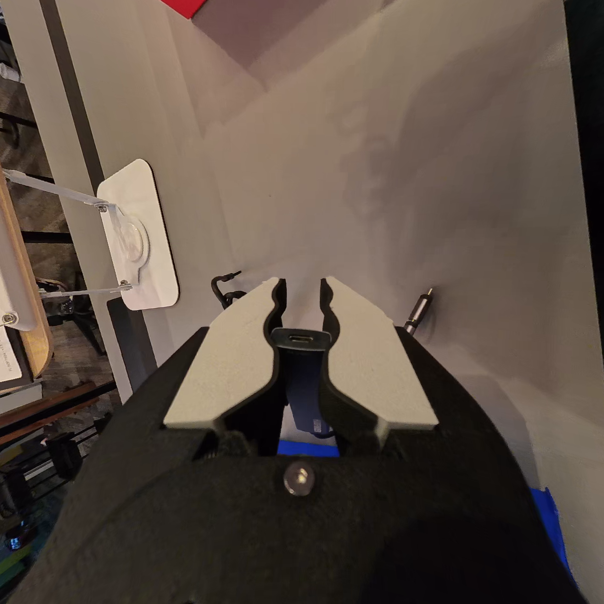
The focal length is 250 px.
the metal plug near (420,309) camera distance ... 0.23 metres.
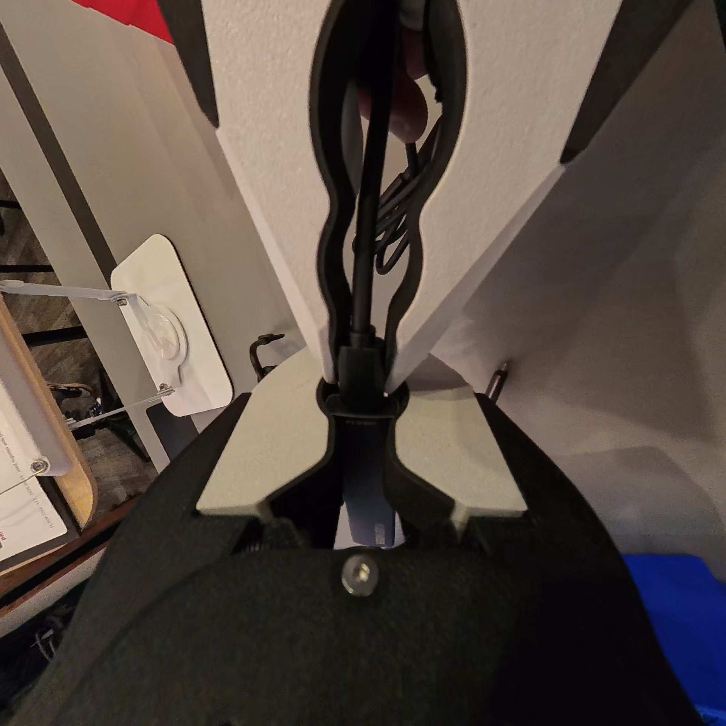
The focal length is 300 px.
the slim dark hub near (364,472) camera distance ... 0.11 metres.
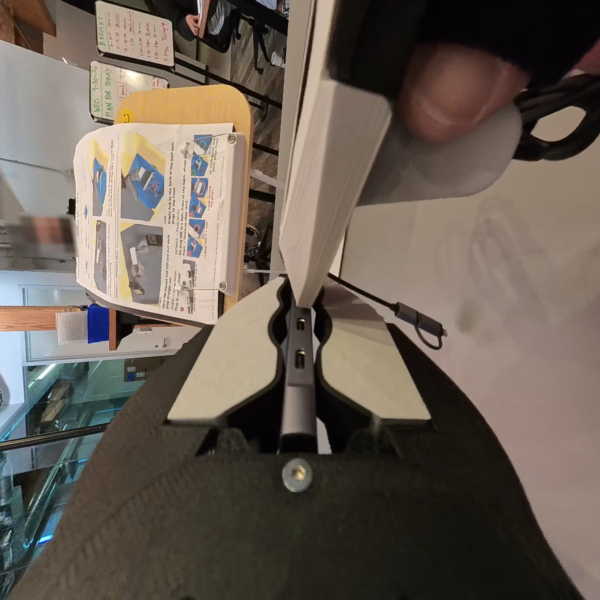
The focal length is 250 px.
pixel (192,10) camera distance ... 2.25 metres.
